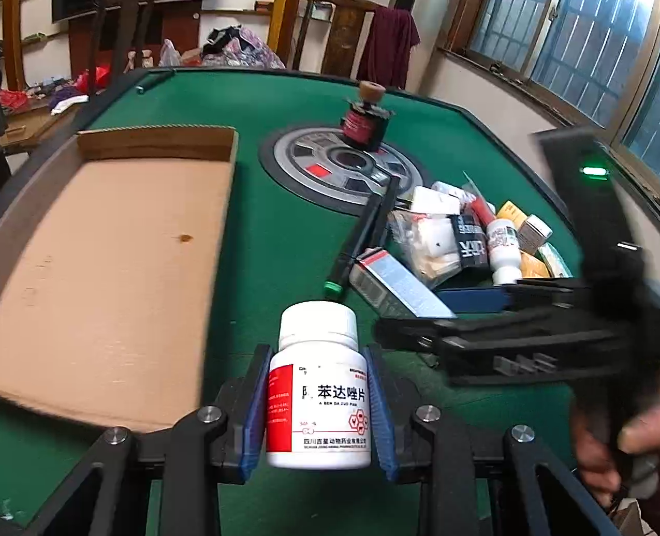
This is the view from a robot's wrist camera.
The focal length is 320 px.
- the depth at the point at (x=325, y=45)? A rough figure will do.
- approximately 71 inches
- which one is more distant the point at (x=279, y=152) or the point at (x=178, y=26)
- the point at (x=178, y=26)
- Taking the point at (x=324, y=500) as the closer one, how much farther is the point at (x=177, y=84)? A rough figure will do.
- approximately 14 inches
